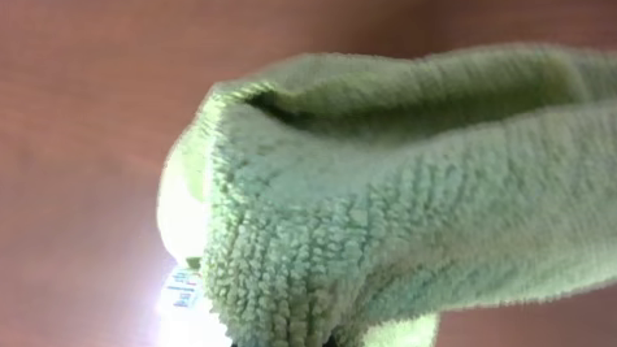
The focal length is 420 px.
What distance separates the point at (x=108, y=94) from the point at (x=140, y=272)?
A. 22.5 cm B. 15.2 cm C. 33.3 cm
-> B
Work out how far the point at (x=108, y=94) is from the camera's viewpoint.
A. 33.9 cm B. 21.5 cm C. 53.3 cm D. 84.0 cm
-> A
Which one is closer to the lens, the point at (x=83, y=100) or the point at (x=498, y=44), in this image?
A. the point at (x=498, y=44) B. the point at (x=83, y=100)
-> A
